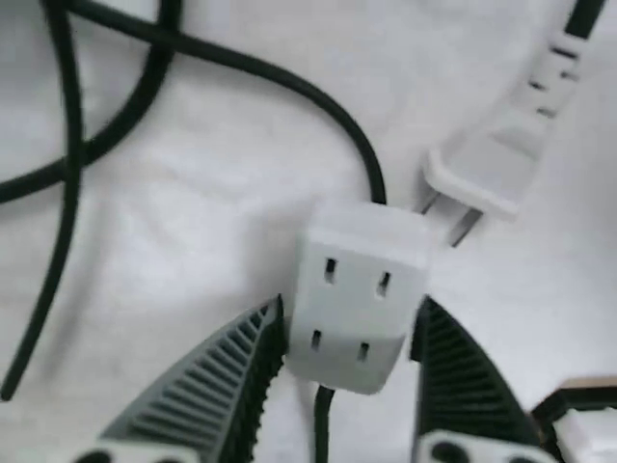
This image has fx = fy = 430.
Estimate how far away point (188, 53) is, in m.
0.090
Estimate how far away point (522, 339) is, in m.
0.146
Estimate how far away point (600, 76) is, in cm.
10.5
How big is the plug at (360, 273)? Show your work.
Actual size: about 4.9 cm
Edges: (346, 388), (370, 204)
Size in pixels = sqrt((370 - 346)^2 + (388 - 204)^2) = 186 px
